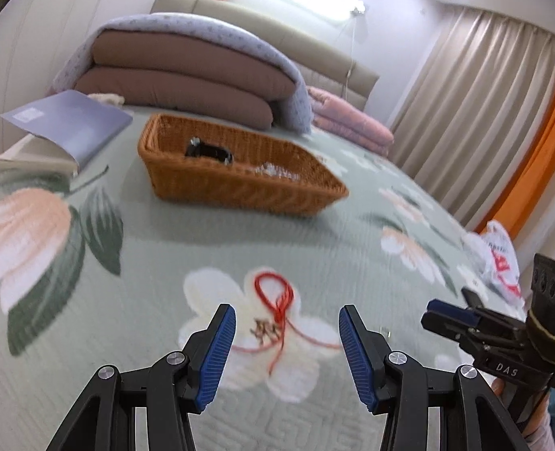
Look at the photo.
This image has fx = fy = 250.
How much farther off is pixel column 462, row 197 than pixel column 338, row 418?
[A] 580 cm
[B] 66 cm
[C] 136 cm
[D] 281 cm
C

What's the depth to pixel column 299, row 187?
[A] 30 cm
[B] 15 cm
A

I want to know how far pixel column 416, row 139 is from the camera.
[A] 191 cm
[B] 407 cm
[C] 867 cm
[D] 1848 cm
A

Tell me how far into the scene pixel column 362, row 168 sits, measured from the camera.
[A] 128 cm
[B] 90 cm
B

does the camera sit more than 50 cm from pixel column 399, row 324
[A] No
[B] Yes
A

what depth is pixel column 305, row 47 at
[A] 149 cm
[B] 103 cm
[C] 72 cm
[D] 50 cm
A

